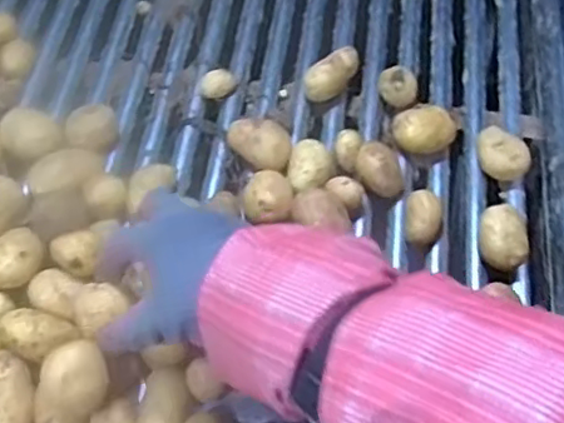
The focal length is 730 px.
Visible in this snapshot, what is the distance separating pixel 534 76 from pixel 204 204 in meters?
0.330

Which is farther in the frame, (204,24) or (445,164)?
(204,24)

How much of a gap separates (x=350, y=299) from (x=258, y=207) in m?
0.209

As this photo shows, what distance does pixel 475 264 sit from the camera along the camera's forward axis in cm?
58.4

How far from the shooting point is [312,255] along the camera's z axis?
0.388 metres

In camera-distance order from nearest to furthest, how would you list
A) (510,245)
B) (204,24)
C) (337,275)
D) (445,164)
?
(337,275) < (510,245) < (445,164) < (204,24)

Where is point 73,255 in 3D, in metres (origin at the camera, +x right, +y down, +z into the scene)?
(-0.151, 0.032, 0.523)

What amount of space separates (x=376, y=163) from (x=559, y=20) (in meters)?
0.213

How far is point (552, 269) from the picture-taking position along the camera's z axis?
0.576m

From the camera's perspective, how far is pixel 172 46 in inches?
27.00

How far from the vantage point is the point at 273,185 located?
58.0 cm

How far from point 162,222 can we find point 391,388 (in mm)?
181

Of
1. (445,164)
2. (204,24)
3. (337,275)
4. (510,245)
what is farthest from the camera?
(204,24)

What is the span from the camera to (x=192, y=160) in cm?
61.9

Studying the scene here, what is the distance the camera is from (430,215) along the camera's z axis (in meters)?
0.574

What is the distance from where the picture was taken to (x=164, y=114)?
64.8 cm

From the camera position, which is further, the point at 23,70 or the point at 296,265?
the point at 23,70

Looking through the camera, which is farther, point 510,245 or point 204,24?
point 204,24

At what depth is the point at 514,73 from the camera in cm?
68.4

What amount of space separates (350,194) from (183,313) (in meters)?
0.201

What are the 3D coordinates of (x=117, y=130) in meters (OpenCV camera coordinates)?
(-0.140, -0.069, 0.615)

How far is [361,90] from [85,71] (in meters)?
0.255

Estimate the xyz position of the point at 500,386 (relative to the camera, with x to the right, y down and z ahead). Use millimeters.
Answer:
(84, 67, 292)
